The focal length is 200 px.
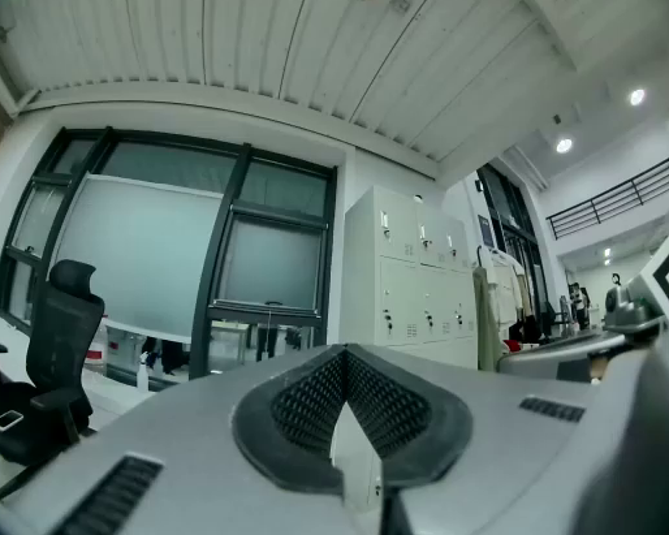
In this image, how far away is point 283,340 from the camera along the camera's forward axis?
1528mm

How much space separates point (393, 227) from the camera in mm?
1053

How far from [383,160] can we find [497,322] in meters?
2.022

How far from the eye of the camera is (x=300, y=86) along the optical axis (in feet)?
4.248

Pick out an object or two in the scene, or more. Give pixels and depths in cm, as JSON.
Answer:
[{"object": "screened pane", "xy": [266, 263], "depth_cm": 155.1}]

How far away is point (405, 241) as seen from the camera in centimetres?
106.4

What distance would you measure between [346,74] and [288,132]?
702mm

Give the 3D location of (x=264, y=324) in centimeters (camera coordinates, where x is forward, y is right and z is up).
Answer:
(149.3, -55.0, -45.6)

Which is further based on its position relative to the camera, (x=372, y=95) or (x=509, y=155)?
(x=509, y=155)

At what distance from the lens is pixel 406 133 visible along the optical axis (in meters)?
1.715

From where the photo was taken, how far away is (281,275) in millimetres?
1580

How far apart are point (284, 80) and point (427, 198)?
1831 mm

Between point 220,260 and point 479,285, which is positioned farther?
point 479,285

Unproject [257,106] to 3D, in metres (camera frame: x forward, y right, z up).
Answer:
(1.354, -0.699, 1.407)

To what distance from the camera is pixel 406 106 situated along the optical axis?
1410mm

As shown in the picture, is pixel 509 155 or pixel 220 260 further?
pixel 509 155

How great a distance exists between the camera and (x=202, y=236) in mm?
1383

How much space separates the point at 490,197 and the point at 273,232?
13.352ft
